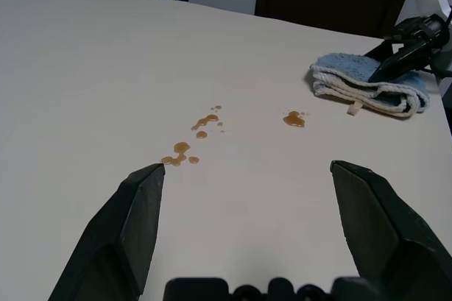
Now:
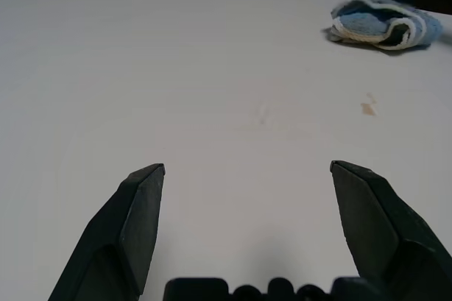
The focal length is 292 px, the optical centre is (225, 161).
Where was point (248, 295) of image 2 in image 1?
on the gripper
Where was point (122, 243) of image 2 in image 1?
on the gripper
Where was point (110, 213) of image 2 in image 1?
on the gripper
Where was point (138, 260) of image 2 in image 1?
on the gripper
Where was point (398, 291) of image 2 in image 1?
on the gripper
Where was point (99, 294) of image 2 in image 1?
on the gripper
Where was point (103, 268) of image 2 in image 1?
on the gripper
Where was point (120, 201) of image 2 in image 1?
on the gripper
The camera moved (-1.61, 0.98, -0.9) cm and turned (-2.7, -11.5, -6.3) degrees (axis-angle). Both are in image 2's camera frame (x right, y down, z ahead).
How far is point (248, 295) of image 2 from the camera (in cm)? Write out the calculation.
Same point in image 1: it moves with the camera, so can't triangulate
Depth ≈ 6.4 cm
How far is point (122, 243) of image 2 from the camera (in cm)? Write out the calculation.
Same point in image 1: it moves with the camera, so can't triangulate
Depth ≈ 7.9 cm
